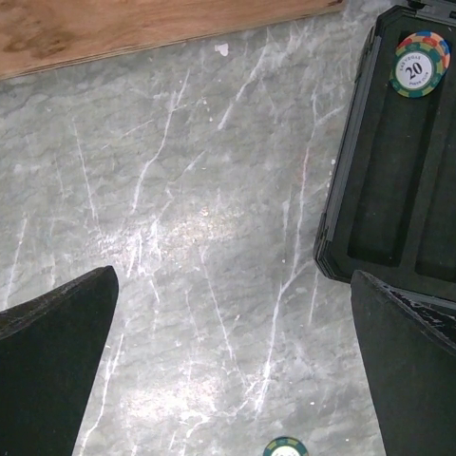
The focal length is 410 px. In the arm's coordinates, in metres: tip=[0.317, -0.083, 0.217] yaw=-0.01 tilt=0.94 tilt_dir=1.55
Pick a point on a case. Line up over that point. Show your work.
Case: pixel (432, 165)
Spot straight below the gripper: (238, 263)
Error right in the picture ≈ 0.143 m
Error up in the picture ≈ 0.073 m
Picture right, in the arm's axes = (cos(yaw), sin(yaw)) = (cos(-0.01), sin(-0.01)) = (1.000, -0.010)
Picture up, in the arm's axes = (-sin(yaw), cos(yaw)) = (0.010, 1.000)
Move = error right * picture right + error up * picture up = 0.143 * (1.000, -0.010) + 0.073 * (0.010, 1.000) = (0.144, 0.072) m
Goal = tip + move = (0.317, -0.083) + (0.144, 0.072) = (0.461, -0.011) m
Distance to move = sqrt(0.144^2 + 0.072^2) = 0.161 m
Lined up before the move (within 0.02 m)? 0.161 >= 0.02, so no
